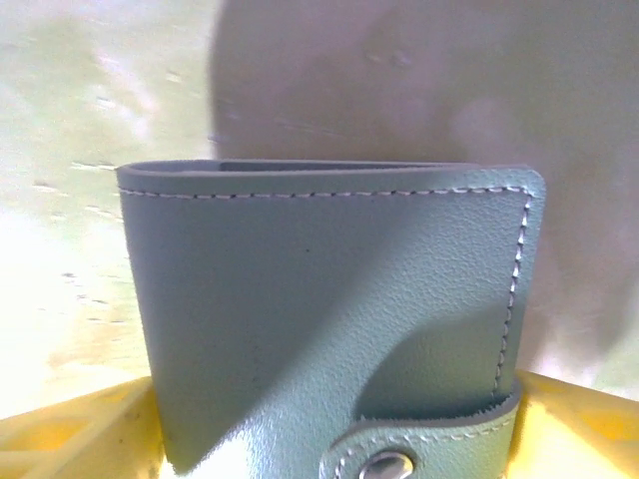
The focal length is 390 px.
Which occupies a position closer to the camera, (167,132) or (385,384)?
(385,384)

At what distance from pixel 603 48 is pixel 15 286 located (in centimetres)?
14.8

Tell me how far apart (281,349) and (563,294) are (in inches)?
2.93

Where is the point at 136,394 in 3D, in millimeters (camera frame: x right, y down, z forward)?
(-38, 32, 80)

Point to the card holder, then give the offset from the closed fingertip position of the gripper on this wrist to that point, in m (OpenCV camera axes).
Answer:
(329, 310), offset (-0.001, -0.025, -0.031)

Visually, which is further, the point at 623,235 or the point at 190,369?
the point at 623,235

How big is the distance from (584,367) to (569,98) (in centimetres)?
7.0

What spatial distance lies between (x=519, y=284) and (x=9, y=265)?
118 millimetres

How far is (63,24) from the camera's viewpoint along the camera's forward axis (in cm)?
8.0

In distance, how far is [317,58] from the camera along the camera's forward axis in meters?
0.080

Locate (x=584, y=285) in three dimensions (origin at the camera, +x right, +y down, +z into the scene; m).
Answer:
(0.065, 0.011, 0.095)

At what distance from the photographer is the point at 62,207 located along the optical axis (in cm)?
9.3

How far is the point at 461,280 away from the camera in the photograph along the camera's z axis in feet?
0.204

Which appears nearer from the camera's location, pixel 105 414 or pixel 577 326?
pixel 105 414

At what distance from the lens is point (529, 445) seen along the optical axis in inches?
2.95

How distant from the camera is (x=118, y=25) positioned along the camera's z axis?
0.080 meters

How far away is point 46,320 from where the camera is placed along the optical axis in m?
0.103

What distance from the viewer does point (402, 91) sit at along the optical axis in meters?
0.082
